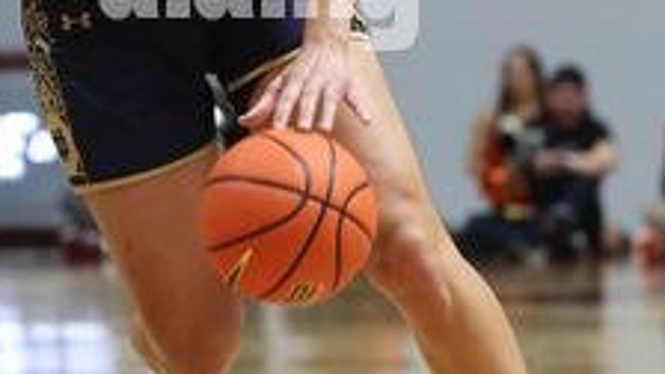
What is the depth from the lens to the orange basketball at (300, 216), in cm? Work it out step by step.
Opposite edges: (290, 129), (290, 305)
Physical span across the view ≈ 28.5 cm
Span in pixels = 305 − 129 = 176 px
Focal length ≈ 3220 px
Distance = focal length × physical span / span in pixels = 3220 × 28.5 / 176 = 521.4 cm
